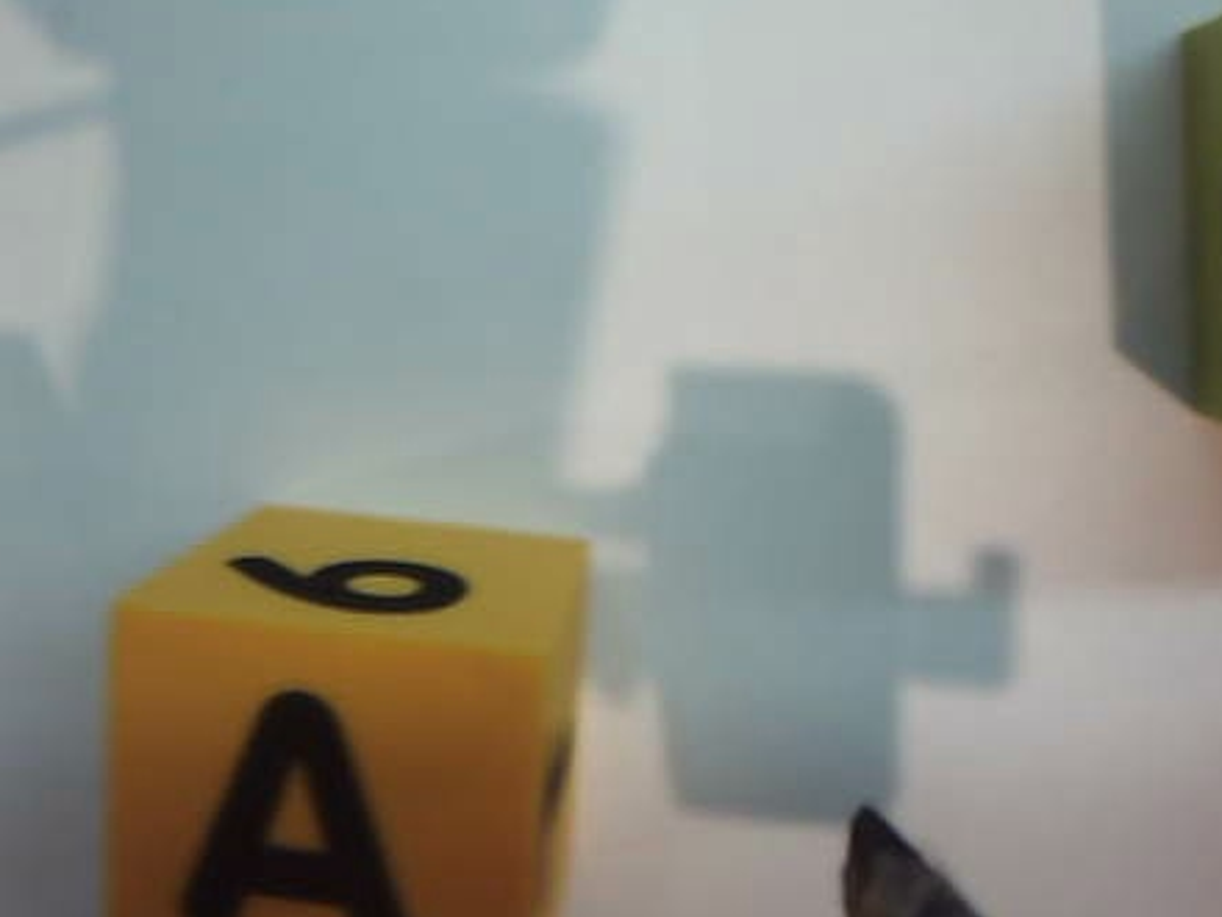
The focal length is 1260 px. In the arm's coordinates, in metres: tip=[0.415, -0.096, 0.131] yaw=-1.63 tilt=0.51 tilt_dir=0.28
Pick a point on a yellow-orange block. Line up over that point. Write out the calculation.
Yellow-orange block: pixel (340, 690)
Spot straight below the gripper: (493, 689)
Gap right in the picture ≈ -0.017 m
Gap up in the picture ≈ -0.001 m
Picture right, in the arm's axes = (cos(yaw), sin(yaw)) = (cos(-1.63), sin(-1.63)) = (-0.059, -0.998)
Picture up, in the arm's axes = (-sin(yaw), cos(yaw)) = (0.998, -0.059)
Move = gap right × picture right + gap up × picture up = -0.017 × (-0.059, -0.998) + (-0.001) × (0.998, -0.059) = (0.000, 0.017) m
New position = tip + move = (0.415, -0.096) + (0.000, 0.017) = (0.415, -0.079) m
Distance to move = √(0.000² + 0.017²) = 0.017 m
Lined up already (within 0.02 m)? 0.017 < 0.02, so yes
